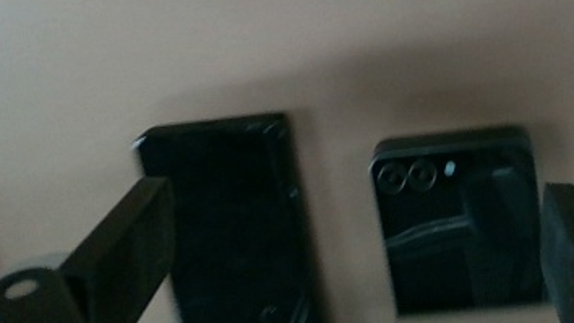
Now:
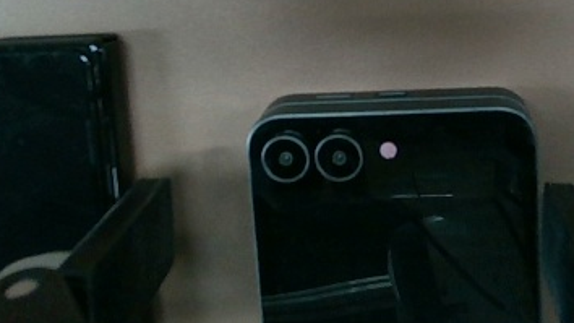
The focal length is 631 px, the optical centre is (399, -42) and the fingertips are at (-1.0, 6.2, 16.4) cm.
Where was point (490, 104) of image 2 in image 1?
[505, 140]
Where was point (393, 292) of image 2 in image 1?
[468, 229]
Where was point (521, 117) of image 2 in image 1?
[523, 146]
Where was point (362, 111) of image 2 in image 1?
[432, 149]
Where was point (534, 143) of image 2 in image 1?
[533, 155]
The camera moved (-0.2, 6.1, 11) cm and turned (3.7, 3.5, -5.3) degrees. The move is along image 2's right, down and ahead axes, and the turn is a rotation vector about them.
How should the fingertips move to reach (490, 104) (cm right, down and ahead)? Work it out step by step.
Same point in image 1: (505, 140)
Lens distortion: small
With the camera's turn undone = (505, 140) rotated by (-3.7, -3.5, 5.3) degrees = (448, 191)
Shift in y = 191 − 104 = 87 px
Pixels from centre = 191 − (-42) = 233 px
Depth = (focal length × move down − pixels from centre × move ahead) ÷ shift = (631 × 6.1 − 233 × 11) ÷ 87 = (3849.1 − 2563) ÷ 87 = 1286.1 ÷ 87 = 14.8 cm
Right of the camera = (x − centre x) × depth ÷ focal length = (490 − 399) × 14.8 ÷ 631 = 2.1 cm
Down from the camera = (y − centre y) × depth ÷ focal length = (104 − (-42)) × 14.8 ÷ 631 = 3.4 cm
From the fingertips = (right, down, depth) − fingertips = (2.1, 3.4, 14.8) − (-1.0, 6.2, 16.4) = (3.1, -2.8, -1.6) cm
Between the fingers? no
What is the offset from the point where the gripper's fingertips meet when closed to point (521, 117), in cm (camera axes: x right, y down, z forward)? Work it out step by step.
Same point in image 1: (523, 146)
Lens distortion: small
With the camera's turn undone = (523, 146) rotated by (-3.7, -3.5, 5.3) degrees = (466, 198)
Shift in y = 198 − 117 = 81 px
Pixels from centre = 198 − (-42) = 240 px
Depth = (focal length × move down − pixels from centre × move ahead) ÷ shift = (631 × 6.1 − 240 × 11) ÷ 81 = (3849.1 − 2640) ÷ 81 = 1209.1 ÷ 81 = 14.9 cm
Right of the camera = (x − centre x) × depth ÷ focal length = (521 − 399) × 14.9 ÷ 631 = 2.9 cm
Down from the camera = (y − centre y) × depth ÷ focal length = (117 − (-42)) × 14.9 ÷ 631 = 3.8 cm
From the fingertips = (right, down, depth) − fingertips = (2.9, 3.8, 14.9) − (-1.0, 6.2, 16.4) = (3.9, -2.4, -1.5) cm
Between the fingers? no
